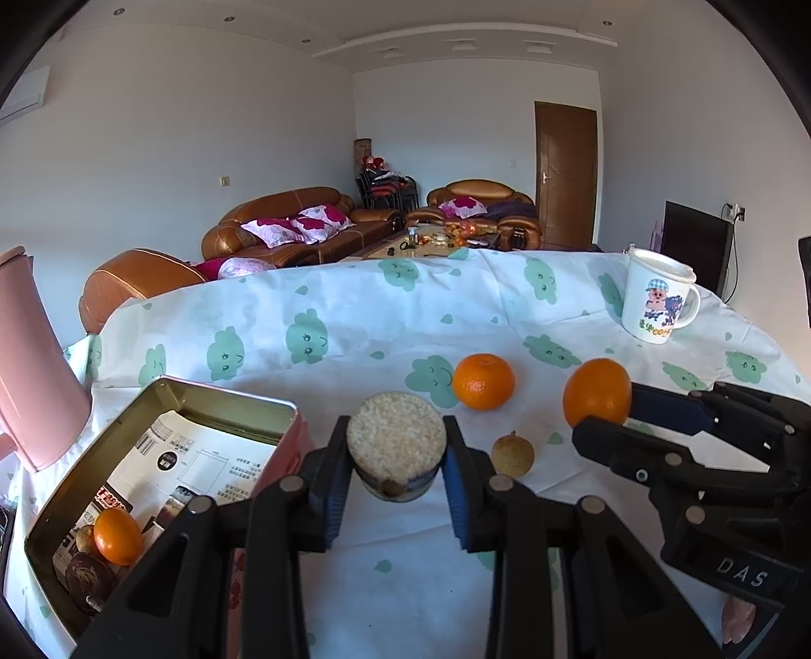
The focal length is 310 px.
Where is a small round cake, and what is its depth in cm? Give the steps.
Location: (395, 433)
Edge pixels: (347, 427), (439, 462)
Size in the image = sqrt((439 - 347)^2 + (462 - 427)^2) = 98 px
Actual size: about 3.2 cm
Distance = focal length * actual size / size in the image = 310 * 3.2 / 98 = 10.1 cm
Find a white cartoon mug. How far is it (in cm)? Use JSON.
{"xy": [654, 284], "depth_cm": 25.1}
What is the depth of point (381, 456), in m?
0.092
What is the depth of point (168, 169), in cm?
159.8
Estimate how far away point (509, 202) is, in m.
3.115
